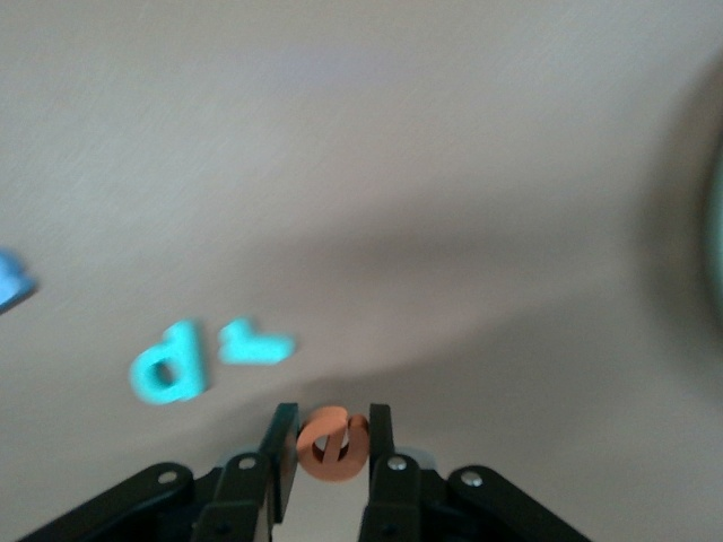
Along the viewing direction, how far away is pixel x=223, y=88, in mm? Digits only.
169
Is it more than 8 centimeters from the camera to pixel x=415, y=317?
Yep
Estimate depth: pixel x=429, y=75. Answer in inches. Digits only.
6.8
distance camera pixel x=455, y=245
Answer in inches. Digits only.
7.3
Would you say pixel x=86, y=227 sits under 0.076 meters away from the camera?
Nope
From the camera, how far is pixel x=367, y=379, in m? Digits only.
0.190
